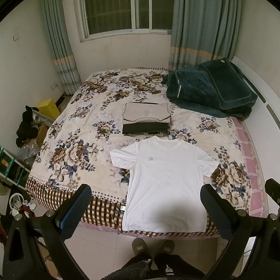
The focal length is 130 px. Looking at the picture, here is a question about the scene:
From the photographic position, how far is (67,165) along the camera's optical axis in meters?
0.80

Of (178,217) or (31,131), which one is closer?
(178,217)

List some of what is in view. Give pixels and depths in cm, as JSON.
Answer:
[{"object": "bed", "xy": [84, 138], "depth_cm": 94.2}, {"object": "tee", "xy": [165, 180], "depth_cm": 72.6}]

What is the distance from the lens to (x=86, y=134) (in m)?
0.96

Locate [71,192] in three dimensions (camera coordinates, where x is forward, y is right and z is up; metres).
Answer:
(0.696, -0.429, -0.314)

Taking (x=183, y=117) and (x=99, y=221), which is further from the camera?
(x=183, y=117)

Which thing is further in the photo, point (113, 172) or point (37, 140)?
point (37, 140)

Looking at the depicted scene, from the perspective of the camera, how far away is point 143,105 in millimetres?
906

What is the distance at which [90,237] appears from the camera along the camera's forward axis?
92.8 cm

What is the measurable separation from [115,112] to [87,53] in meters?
1.45

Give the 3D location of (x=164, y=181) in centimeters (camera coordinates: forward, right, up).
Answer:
(72.6, 13.9, -23.7)

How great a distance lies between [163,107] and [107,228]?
2.830 ft

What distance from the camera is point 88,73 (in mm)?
1980

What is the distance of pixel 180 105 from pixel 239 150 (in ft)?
2.09

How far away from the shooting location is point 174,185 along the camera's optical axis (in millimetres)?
707

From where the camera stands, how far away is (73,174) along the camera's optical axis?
0.77 metres

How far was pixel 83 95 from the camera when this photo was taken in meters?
1.29

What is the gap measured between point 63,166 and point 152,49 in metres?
1.79
